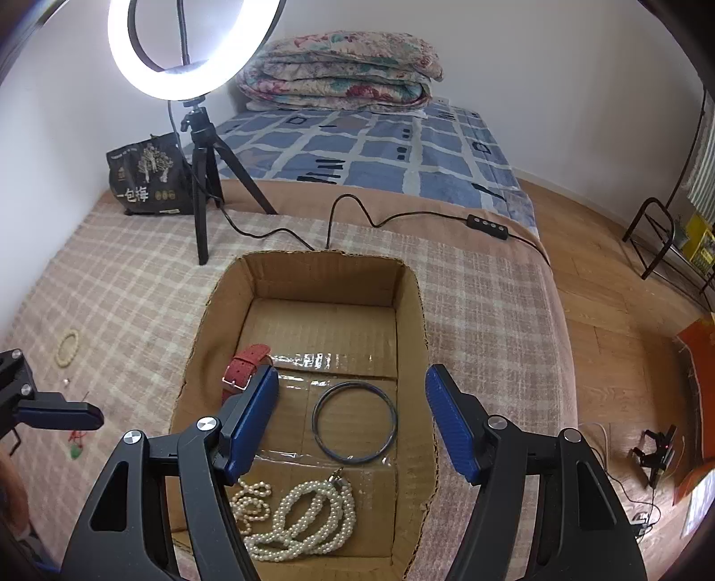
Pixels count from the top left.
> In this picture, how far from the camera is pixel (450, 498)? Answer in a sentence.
Pixel (450, 498) sits 6.6 in from the camera.
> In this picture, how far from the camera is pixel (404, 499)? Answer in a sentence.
Pixel (404, 499) sits 6.2 in from the camera.
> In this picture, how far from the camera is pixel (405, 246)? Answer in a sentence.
Pixel (405, 246) sits 13.5 in from the camera.
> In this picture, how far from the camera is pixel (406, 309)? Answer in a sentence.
Pixel (406, 309) sits 9.5 in from the camera.
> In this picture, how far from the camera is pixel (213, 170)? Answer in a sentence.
Pixel (213, 170) sits 13.2 in from the camera.
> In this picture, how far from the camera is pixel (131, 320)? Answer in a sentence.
Pixel (131, 320) sits 10.5 in from the camera.
